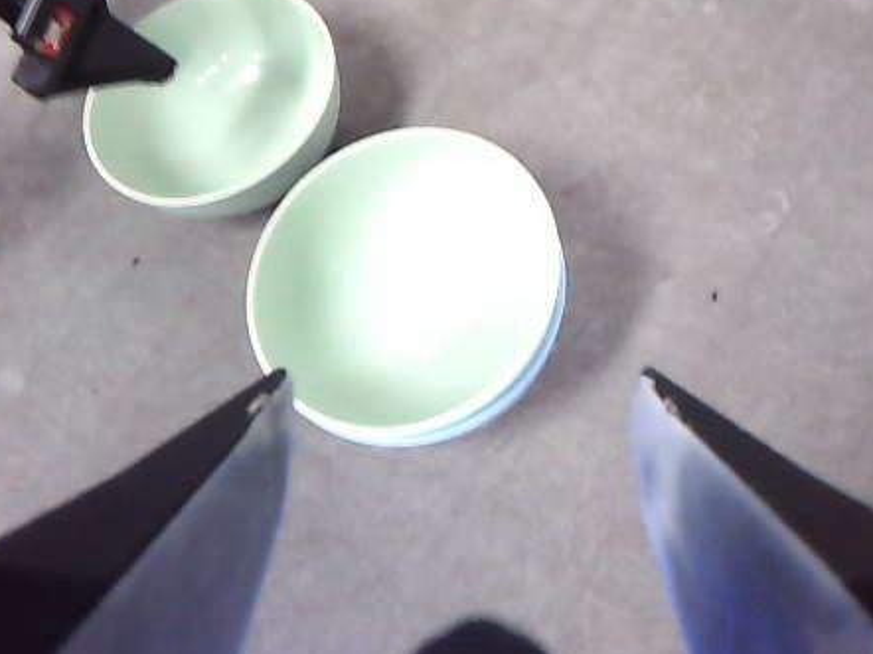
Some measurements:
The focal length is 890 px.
(1) If we only count the gripper's forward direction, how far is the top green bowl at (x=216, y=143) from the fingertips? Measure in cm. Leave out the unit.
Solution: 36.9
(2) Tell me whether the top green bowl at (x=216, y=143) sits left of the fingers.
Solution: Yes.
